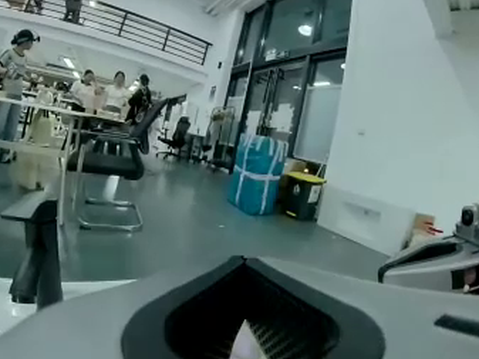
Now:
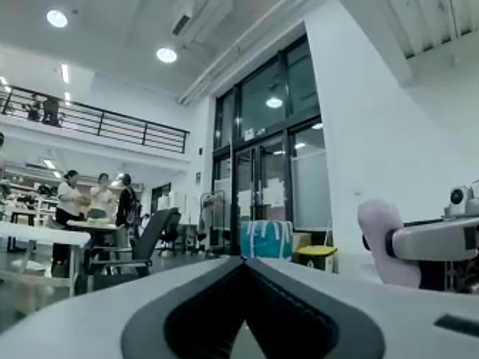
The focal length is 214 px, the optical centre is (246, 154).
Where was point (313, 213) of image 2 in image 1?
[314, 144]
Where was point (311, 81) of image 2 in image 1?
[347, 15]
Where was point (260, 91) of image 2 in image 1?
[293, 14]
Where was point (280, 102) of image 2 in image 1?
[311, 29]
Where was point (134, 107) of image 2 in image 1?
[159, 10]
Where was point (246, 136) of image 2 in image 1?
[267, 56]
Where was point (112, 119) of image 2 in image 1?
[135, 21]
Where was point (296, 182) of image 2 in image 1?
[306, 111]
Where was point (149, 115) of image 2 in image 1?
[174, 21]
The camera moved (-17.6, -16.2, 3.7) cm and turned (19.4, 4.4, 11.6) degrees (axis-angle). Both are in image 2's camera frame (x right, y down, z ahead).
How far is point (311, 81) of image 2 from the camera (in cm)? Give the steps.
Same point in image 1: (347, 15)
Lens distortion: too large to triangulate
Depth ≈ 400.5 cm
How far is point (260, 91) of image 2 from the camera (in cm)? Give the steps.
Same point in image 1: (293, 14)
Lens distortion: too large to triangulate
Depth ≈ 514.8 cm
